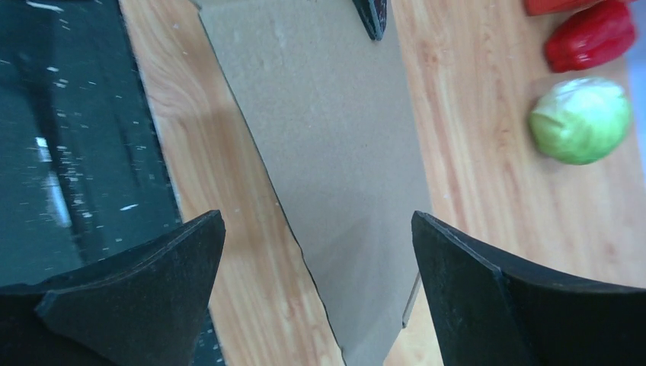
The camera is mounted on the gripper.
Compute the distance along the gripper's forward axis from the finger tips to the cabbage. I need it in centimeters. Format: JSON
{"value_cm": 19.9}
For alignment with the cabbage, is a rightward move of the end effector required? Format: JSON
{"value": true}
